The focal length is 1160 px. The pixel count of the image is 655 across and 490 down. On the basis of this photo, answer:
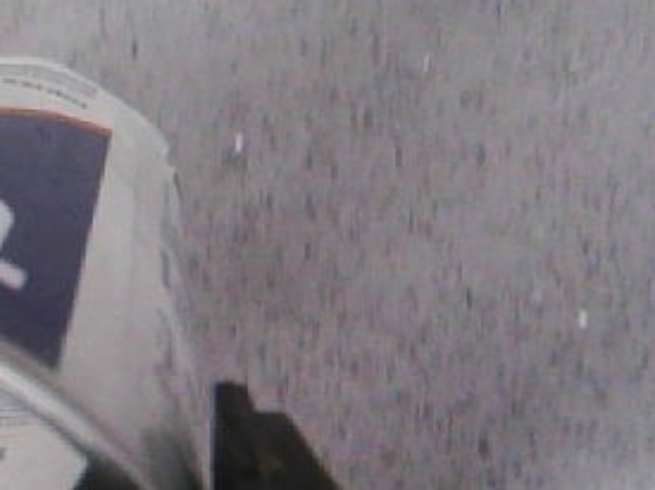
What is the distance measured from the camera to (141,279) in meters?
0.142

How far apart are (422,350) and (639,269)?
0.063 metres

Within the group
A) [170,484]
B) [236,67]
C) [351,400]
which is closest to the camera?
[170,484]

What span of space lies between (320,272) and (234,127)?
0.173 feet

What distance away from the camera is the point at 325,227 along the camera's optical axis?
13.60 inches

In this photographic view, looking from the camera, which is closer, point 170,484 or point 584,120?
point 170,484

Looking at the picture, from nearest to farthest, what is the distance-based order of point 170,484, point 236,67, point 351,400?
point 170,484, point 351,400, point 236,67

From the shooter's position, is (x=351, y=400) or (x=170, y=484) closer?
(x=170, y=484)

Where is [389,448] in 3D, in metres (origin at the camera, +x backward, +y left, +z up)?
(-0.330, -0.017, -0.057)

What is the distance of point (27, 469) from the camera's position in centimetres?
16.8

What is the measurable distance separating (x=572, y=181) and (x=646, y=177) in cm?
2.0

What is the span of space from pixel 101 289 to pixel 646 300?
0.238m

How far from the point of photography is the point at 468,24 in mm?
358

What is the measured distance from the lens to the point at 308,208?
1.139ft

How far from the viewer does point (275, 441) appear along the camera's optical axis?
112 mm

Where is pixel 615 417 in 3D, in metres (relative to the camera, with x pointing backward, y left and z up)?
(-0.328, -0.077, -0.046)

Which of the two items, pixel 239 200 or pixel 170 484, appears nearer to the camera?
pixel 170 484

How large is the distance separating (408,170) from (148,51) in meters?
0.090

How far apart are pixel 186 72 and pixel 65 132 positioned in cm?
17.2

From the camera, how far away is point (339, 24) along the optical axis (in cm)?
36.1

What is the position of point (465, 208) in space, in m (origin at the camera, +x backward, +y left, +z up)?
(-0.344, -0.040, 0.011)

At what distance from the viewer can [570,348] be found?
33.3cm

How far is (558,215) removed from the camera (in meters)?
0.342
